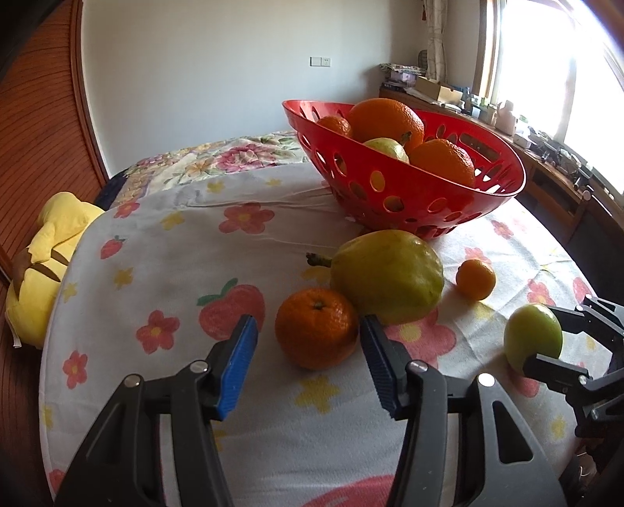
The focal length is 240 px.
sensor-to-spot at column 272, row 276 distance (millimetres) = 179
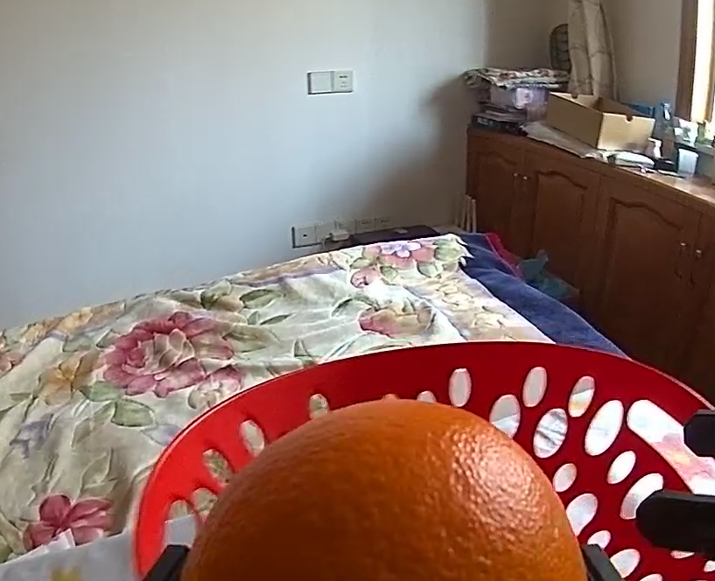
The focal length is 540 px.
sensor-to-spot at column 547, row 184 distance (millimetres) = 1781
